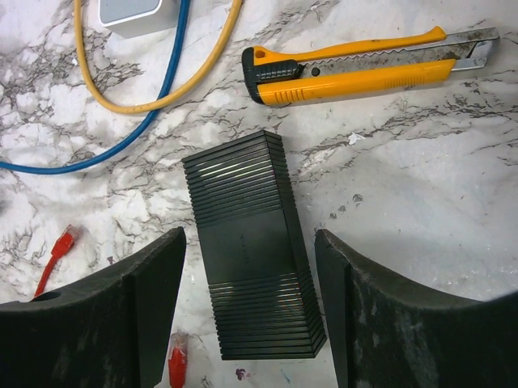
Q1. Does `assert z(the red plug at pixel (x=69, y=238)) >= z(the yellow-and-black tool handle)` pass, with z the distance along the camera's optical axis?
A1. yes

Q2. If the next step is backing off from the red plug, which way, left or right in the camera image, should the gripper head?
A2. right

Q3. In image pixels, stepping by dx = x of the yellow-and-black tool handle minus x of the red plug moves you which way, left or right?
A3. right

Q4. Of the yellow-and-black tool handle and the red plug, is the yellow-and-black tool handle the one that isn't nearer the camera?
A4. no

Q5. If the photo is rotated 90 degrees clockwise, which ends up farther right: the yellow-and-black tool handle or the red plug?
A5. the yellow-and-black tool handle

